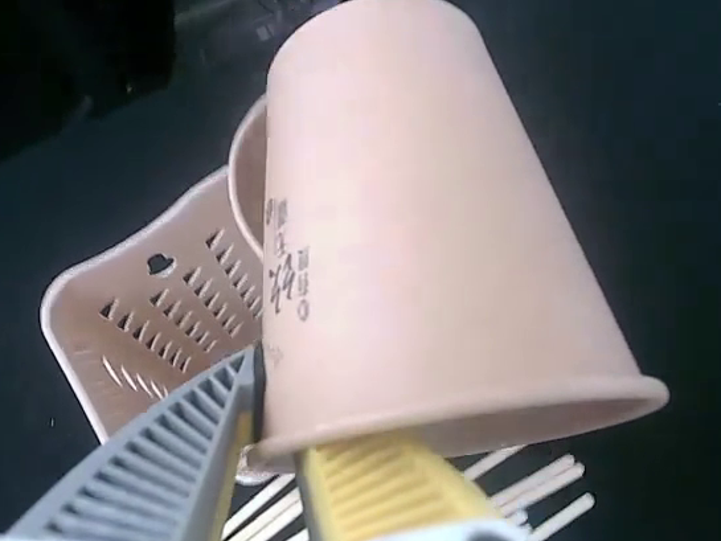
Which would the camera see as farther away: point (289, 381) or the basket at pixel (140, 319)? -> basket at pixel (140, 319)
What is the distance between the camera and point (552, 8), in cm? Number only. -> 41.9
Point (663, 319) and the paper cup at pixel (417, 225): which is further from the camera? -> point (663, 319)
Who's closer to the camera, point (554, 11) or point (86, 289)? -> point (86, 289)
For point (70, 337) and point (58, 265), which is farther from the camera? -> point (58, 265)
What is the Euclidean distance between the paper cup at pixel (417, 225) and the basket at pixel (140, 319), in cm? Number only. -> 15.4
